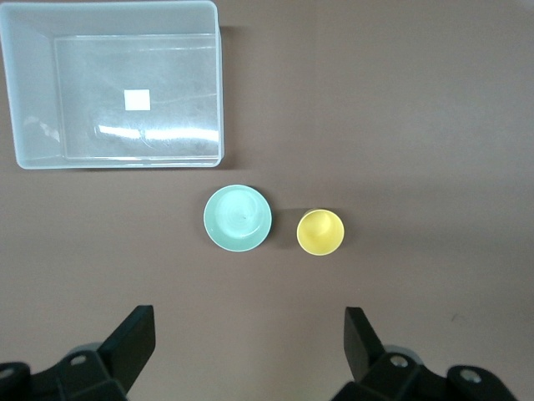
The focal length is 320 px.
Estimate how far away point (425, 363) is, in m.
0.66
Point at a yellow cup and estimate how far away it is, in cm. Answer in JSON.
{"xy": [319, 229], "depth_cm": 59.8}
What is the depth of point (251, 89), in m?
0.58
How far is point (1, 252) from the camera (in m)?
0.62
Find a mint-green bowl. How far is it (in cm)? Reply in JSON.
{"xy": [238, 217], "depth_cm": 61.0}
